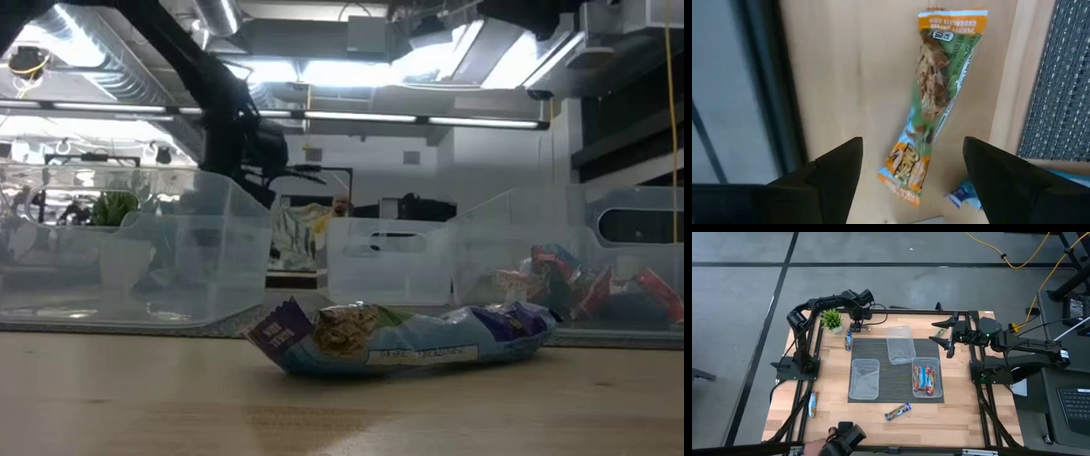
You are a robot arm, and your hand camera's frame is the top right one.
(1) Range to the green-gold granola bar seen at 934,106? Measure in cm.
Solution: 12.0 centimetres
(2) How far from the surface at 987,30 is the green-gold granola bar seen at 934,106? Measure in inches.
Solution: 2.2 inches
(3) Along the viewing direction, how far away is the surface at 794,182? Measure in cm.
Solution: 6.2 centimetres
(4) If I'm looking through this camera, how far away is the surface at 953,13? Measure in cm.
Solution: 11.2 centimetres
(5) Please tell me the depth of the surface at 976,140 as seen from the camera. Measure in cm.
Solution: 10.0 centimetres
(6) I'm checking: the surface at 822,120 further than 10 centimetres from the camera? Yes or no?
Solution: yes
